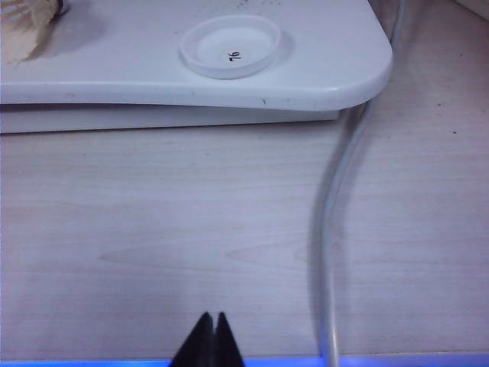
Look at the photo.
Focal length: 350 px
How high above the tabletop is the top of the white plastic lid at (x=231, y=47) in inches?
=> 2.6 inches.
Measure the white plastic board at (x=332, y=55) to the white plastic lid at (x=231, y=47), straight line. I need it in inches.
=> 2.7 inches.
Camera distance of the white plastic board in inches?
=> 9.1 inches.
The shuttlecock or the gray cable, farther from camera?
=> The shuttlecock.
